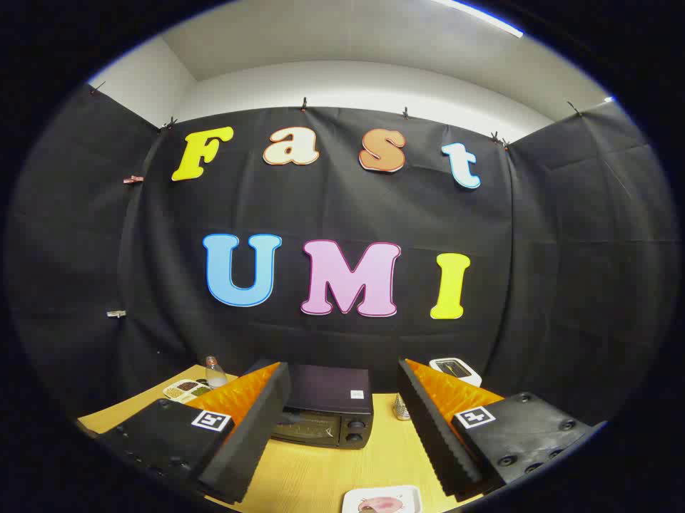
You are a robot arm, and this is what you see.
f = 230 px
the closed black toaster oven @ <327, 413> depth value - 36.4 cm.
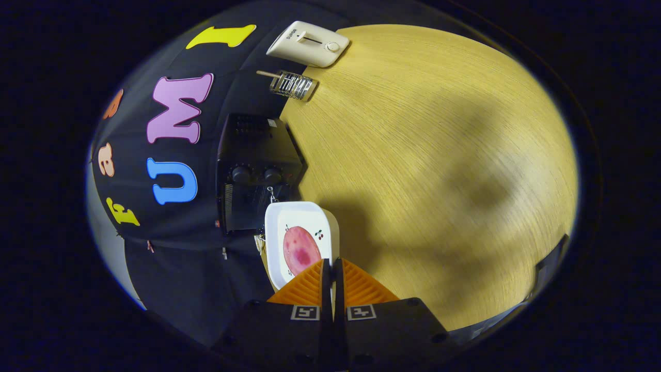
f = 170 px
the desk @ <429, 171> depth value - 17.3 cm.
